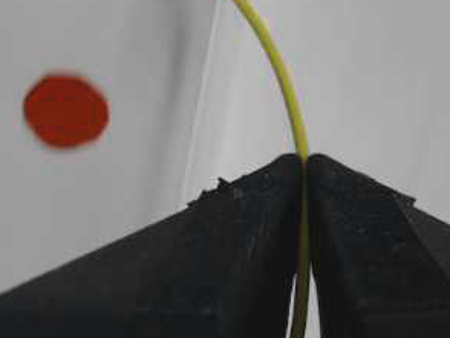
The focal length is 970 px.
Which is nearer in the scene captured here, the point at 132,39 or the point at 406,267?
the point at 406,267

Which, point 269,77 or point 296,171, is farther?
point 269,77

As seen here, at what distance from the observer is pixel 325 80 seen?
22.3 cm

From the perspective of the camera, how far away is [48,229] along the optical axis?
20.6cm

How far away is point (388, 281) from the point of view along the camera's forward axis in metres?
0.089

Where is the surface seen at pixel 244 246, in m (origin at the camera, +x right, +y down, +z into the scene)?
(0.002, 0.008, 0.099)

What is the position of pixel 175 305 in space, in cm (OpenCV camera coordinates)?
(-0.4, 1.1, 7.9)

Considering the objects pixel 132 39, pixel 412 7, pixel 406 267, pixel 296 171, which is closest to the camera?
pixel 406 267

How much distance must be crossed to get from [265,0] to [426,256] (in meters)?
0.132

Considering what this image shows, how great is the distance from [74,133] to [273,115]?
0.048 meters

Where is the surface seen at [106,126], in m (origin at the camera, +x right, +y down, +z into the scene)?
(-0.024, -0.009, 0.201)

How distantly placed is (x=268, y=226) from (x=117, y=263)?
27 millimetres

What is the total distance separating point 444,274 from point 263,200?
0.121 feet

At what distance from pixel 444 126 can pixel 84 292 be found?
0.514ft

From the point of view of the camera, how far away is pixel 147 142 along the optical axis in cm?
20.2

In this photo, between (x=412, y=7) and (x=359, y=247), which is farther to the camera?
(x=412, y=7)

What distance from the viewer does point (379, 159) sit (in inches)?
8.92

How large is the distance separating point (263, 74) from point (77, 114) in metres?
0.046

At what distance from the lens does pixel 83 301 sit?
0.264ft

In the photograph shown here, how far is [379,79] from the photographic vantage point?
0.732ft

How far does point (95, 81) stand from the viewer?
0.200 meters

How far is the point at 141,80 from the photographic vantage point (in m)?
0.200

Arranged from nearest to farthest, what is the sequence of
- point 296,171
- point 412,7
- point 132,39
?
1. point 296,171
2. point 132,39
3. point 412,7
